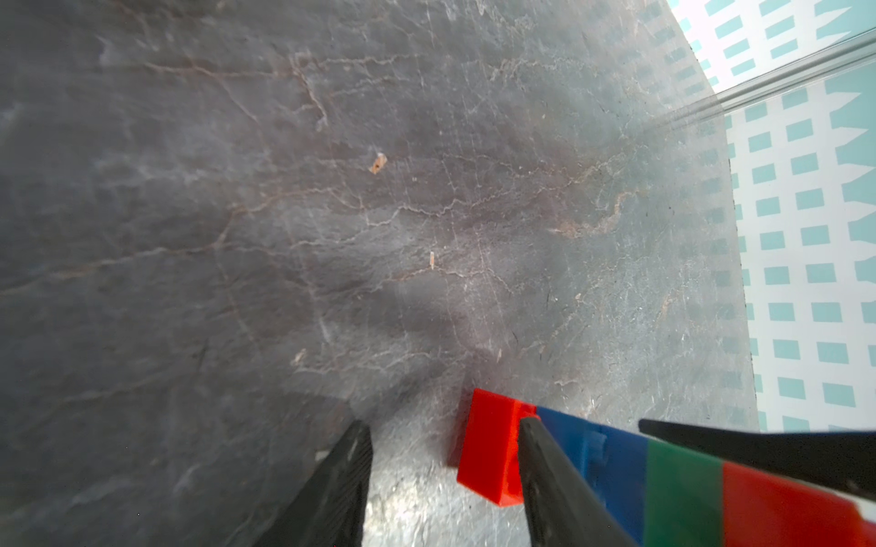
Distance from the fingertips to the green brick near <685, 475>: 0.067 m.
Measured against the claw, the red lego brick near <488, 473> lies right.
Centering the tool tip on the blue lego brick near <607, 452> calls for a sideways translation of 0.055 m to the right.
